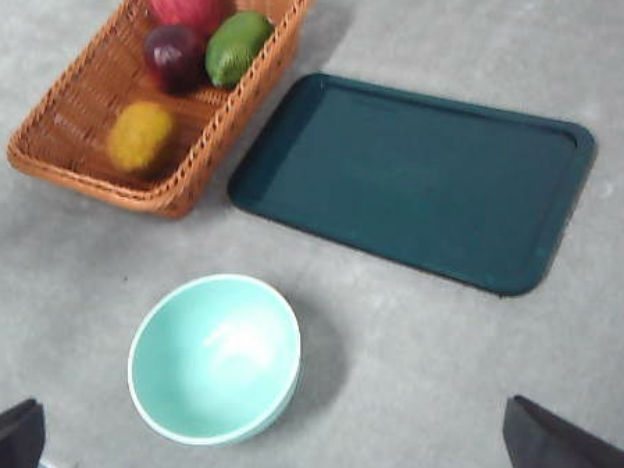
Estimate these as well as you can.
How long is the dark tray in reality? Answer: around 26.8 centimetres
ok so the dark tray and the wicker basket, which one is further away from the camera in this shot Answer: The wicker basket is more distant.
